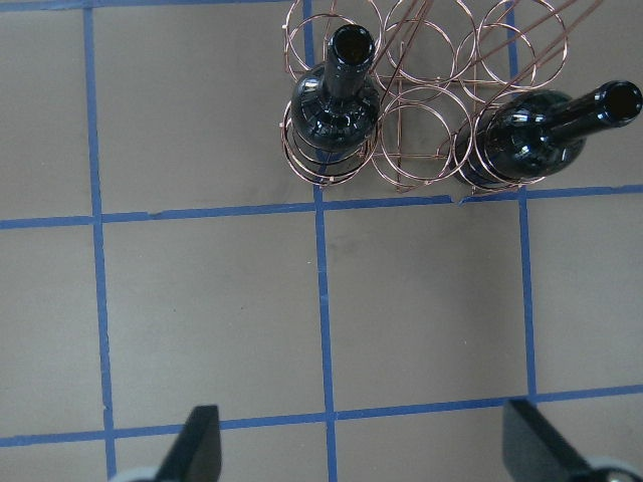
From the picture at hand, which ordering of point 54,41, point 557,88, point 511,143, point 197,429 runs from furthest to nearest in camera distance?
1. point 557,88
2. point 54,41
3. point 511,143
4. point 197,429

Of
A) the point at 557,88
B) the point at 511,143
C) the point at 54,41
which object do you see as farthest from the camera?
the point at 557,88

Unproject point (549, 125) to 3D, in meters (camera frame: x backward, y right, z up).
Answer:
(-0.352, 0.168, 0.086)

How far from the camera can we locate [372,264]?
1.741 feet

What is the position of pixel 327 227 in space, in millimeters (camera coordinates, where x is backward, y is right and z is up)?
(-528, -1, 12)

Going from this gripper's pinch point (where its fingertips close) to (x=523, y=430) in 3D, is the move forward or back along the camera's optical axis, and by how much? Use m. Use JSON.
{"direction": "back", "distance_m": 0.030}

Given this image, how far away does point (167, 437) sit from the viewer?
1.695 feet

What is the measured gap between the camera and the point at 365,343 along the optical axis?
0.530 metres

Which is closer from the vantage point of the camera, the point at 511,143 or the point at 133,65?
the point at 511,143

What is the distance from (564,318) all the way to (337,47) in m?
0.438

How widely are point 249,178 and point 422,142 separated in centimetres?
20.1

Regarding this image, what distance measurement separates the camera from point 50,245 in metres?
0.507

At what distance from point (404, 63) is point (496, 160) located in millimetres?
194

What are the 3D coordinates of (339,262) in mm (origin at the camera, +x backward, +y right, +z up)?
(-528, 13, -28)

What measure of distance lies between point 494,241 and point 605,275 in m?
0.141

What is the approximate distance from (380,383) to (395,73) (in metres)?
0.352

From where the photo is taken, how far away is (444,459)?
0.537 m

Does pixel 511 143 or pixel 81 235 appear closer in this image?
pixel 511 143

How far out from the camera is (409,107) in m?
0.533

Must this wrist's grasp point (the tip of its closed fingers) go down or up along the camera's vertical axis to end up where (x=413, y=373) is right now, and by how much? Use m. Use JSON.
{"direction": "down", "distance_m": 0.096}

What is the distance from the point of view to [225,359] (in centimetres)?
52.0

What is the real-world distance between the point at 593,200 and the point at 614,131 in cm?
8.7

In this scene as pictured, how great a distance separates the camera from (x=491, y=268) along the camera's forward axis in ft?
1.770

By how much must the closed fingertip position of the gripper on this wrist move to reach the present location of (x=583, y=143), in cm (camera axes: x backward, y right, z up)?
(-21.7, 19.7, 13.7)

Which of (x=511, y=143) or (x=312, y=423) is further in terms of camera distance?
(x=312, y=423)

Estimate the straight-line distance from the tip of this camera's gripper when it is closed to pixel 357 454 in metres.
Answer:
0.416

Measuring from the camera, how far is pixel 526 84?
1.775 feet
